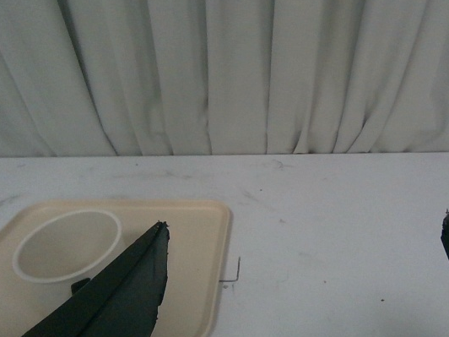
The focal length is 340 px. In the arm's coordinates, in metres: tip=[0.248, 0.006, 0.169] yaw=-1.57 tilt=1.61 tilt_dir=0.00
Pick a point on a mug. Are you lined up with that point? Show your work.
Mug: pixel (66, 243)
Going straight down, the gripper lands: below the picture
Offset right in the picture ≈ -0.234 m
Offset up in the picture ≈ 0.202 m
Picture right, in the arm's axes = (cos(yaw), sin(yaw)) = (cos(-1.57), sin(-1.57)) = (0.001, -1.000)
Picture up, in the arm's axes = (-sin(yaw), cos(yaw)) = (1.000, 0.001)
Move = offset right × picture right + offset up × picture up = -0.234 × (0.001, -1.000) + 0.202 × (1.000, 0.001) = (0.202, 0.234) m
New position = tip + move = (0.248, 0.006) + (0.202, 0.234) = (0.450, 0.240) m
Distance to move = √(0.202² + 0.234²) = 0.309 m
Lined up (within 0.02 m)? 0.309 ≥ 0.02, so no
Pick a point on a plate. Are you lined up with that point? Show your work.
Plate: pixel (197, 254)
Going straight down, the gripper lands: below the picture
Offset right in the picture ≈ -0.098 m
Offset up in the picture ≈ 0.239 m
Picture right, in the arm's axes = (cos(yaw), sin(yaw)) = (cos(-1.57), sin(-1.57)) = (0.001, -1.000)
Picture up, in the arm's axes = (-sin(yaw), cos(yaw)) = (1.000, 0.001)
Move = offset right × picture right + offset up × picture up = -0.098 × (0.001, -1.000) + 0.239 × (1.000, 0.001) = (0.239, 0.098) m
New position = tip + move = (0.248, 0.006) + (0.239, 0.098) = (0.487, 0.104) m
Distance to move = √(0.239² + 0.098²) = 0.258 m
Lined up (within 0.02 m)? 0.258 ≥ 0.02, so no
